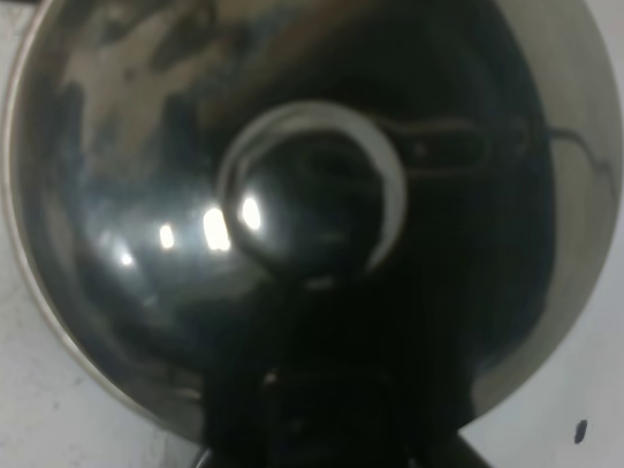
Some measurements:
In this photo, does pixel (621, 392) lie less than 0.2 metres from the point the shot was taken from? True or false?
false
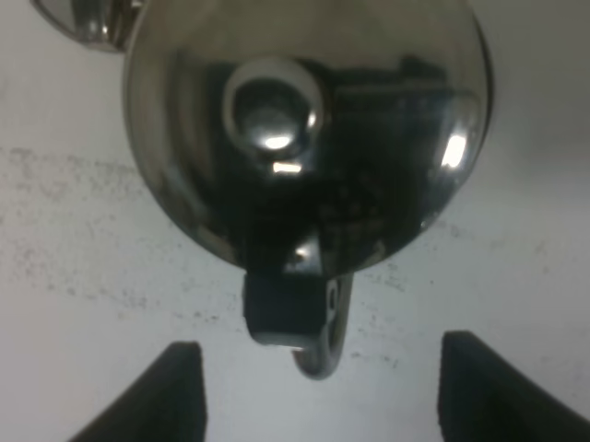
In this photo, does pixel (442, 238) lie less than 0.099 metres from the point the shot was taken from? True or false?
false
